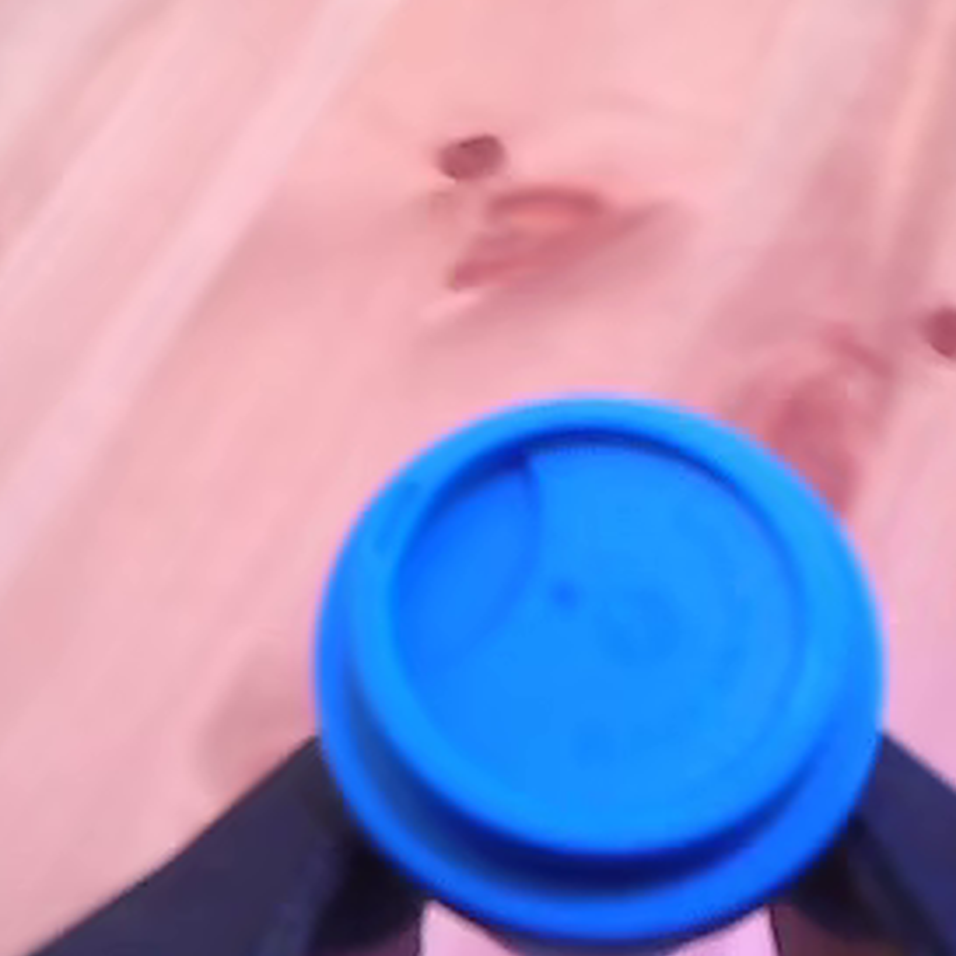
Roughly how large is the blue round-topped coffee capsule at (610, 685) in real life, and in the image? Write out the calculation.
True size ≈ 3.4 cm
Edges: (412, 459), (786, 886)
Size in pixels = √((786 − 412)² + (886 − 459)²) = 568 px
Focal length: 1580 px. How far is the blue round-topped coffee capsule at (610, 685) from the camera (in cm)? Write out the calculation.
Distance = focal length × true size / size in pixels = 1580 × 3.4 / 568 = 9.5 cm
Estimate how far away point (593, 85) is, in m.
0.358
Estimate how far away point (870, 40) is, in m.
0.365
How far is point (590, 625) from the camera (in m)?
0.098
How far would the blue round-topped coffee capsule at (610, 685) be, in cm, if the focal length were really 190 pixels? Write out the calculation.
Distance = focal length × true size / size in pixels = 190 × 3.4 / 568 = 1.1 cm
